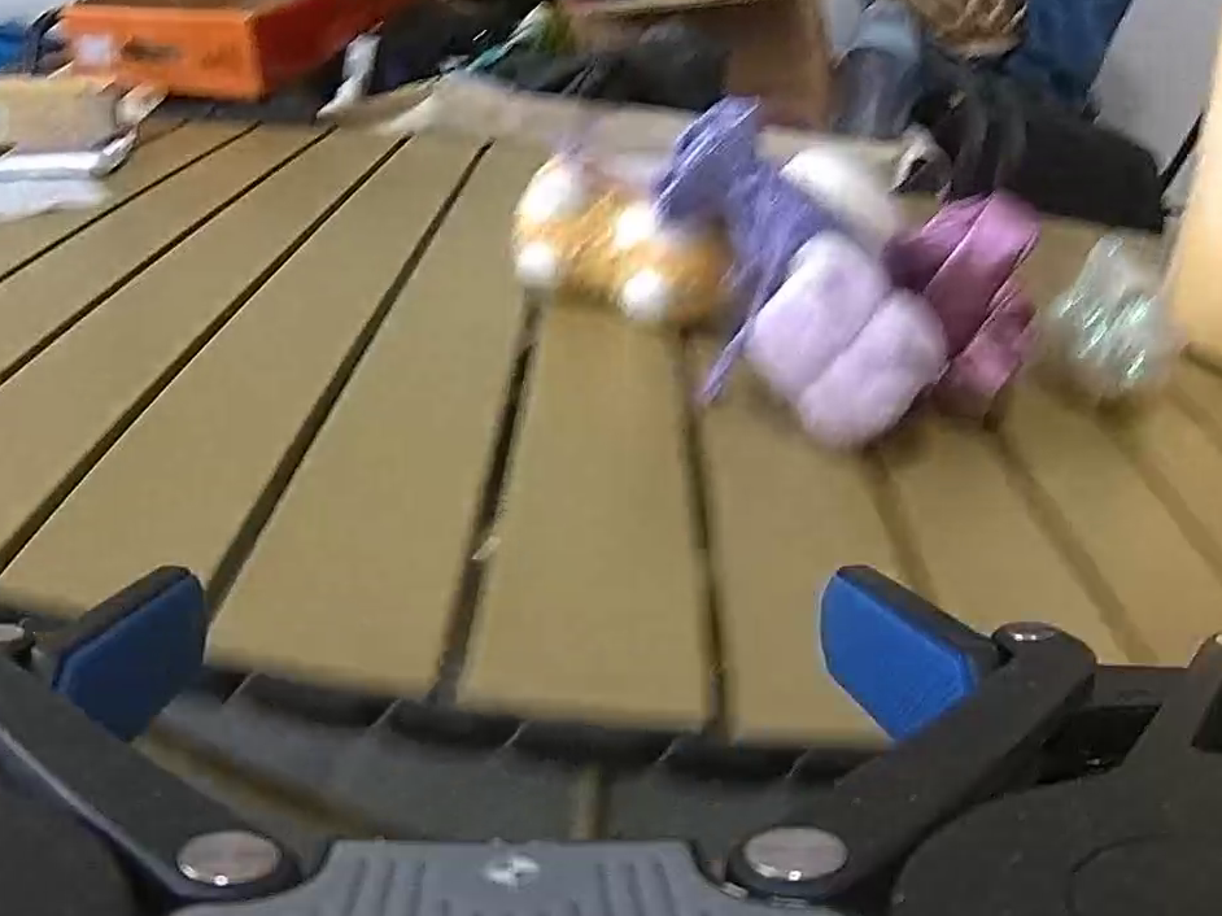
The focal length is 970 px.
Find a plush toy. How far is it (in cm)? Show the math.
Position in the image: (590, 234)
Opposite edges: (517, 211), (726, 273)
Apparent size = sqrt((726 - 517)^2 + (273 - 211)^2) = 218 px
True size ≈ 9.3 cm
Distance from the camera = focal length * true size / apparent size = 970 * 9.3 / 218 = 41.4 cm
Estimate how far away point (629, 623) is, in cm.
22.6
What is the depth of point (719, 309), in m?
0.392
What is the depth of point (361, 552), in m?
0.246
